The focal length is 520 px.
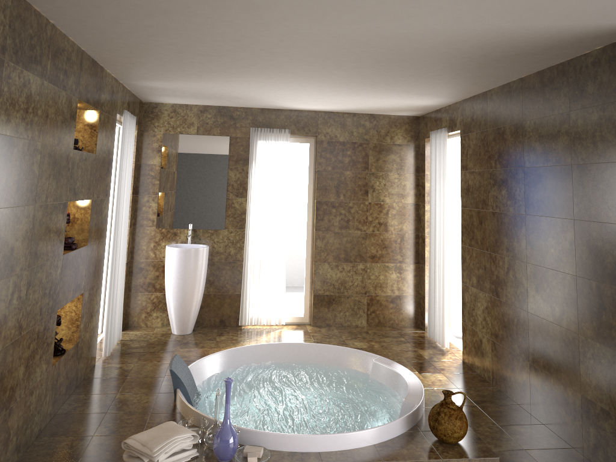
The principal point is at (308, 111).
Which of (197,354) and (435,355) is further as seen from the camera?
(435,355)

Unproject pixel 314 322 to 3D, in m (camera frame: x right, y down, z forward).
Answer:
(0.08, 2.42, 5.96)

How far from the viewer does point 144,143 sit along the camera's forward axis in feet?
19.7

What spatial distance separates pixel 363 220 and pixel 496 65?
2996 mm

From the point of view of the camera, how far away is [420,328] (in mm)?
6025

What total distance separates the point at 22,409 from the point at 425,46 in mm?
3201

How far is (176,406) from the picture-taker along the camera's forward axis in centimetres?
342

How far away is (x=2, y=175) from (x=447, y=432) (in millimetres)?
2793

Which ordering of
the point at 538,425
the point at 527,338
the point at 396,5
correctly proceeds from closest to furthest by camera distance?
the point at 396,5 → the point at 538,425 → the point at 527,338

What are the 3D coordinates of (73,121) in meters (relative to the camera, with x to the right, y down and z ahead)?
(-1.62, 0.07, 3.59)

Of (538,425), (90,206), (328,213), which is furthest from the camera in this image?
(328,213)

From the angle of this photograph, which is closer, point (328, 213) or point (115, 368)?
point (115, 368)

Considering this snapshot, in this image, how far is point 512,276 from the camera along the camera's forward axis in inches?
162

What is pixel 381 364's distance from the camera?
13.7 ft

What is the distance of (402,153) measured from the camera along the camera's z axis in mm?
6372

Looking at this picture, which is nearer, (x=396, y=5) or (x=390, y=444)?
(x=396, y=5)

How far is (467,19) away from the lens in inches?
110

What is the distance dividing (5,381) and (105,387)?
150 centimetres

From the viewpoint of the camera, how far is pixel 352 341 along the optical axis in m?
5.41

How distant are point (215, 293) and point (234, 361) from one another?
1.60m

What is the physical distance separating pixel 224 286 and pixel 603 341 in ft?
12.9

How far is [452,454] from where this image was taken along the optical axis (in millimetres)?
2916

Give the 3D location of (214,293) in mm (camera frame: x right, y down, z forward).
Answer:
(-1055, 2051, 5864)
